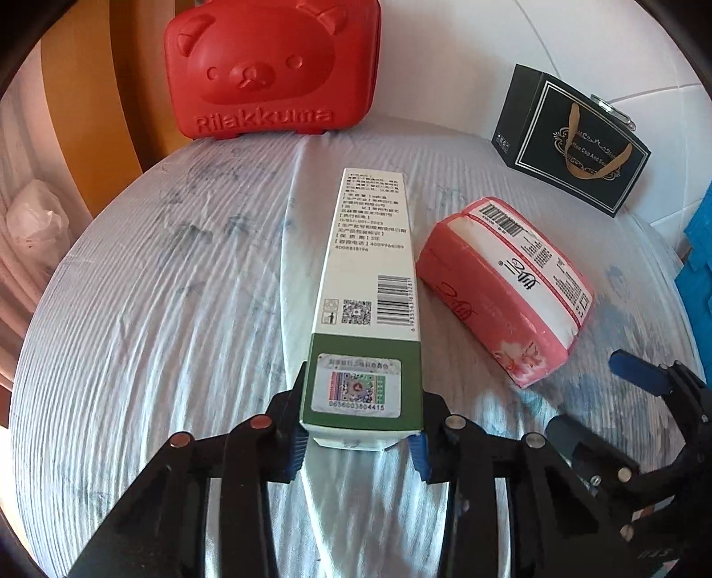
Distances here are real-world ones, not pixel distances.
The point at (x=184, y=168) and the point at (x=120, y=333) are 24.3 cm apart.
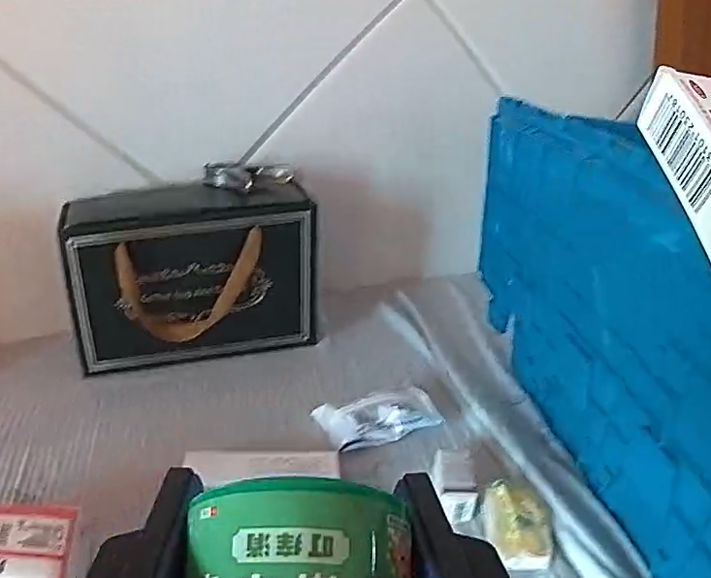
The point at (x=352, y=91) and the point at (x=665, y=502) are 60.2 cm apart.
